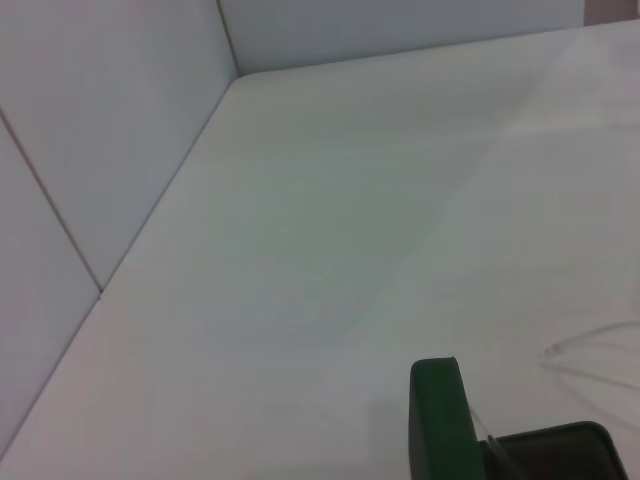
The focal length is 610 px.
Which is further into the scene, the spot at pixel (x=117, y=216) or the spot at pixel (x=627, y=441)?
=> The spot at pixel (x=117, y=216).
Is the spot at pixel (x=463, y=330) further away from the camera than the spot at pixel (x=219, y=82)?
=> Nope.
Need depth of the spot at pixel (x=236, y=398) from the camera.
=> 350 mm.
